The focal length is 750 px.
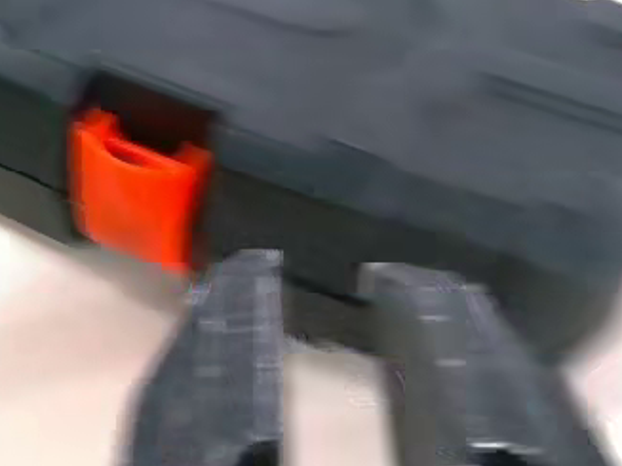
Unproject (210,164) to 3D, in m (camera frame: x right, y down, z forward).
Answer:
(-0.023, -0.015, 0.171)

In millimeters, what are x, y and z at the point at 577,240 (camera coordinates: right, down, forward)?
(54, 2, 156)

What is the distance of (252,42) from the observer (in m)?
0.19

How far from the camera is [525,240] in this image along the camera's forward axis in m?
0.15

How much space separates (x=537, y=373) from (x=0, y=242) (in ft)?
0.55

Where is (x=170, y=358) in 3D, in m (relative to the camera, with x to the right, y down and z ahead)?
(-0.015, 0.014, 0.081)

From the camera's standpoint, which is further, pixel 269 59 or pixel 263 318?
pixel 269 59

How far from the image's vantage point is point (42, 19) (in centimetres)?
18.6

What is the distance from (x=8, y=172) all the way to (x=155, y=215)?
48 millimetres

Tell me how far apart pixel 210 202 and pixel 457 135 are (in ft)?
0.19

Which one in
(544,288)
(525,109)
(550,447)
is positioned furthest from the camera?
(525,109)

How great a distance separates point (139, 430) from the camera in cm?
7.2

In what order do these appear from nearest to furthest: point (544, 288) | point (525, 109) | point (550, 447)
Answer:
point (550, 447) < point (544, 288) < point (525, 109)

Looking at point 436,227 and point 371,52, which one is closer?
point 436,227

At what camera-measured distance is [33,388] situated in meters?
0.18

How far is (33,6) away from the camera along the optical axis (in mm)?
189

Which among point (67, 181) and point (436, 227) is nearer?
point (436, 227)

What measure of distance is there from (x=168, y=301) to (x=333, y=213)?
6.7 cm

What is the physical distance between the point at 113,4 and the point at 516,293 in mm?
122

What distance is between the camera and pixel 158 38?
0.607 ft

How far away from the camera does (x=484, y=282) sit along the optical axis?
0.500ft

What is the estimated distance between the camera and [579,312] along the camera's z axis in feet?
0.50

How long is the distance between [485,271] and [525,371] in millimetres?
70
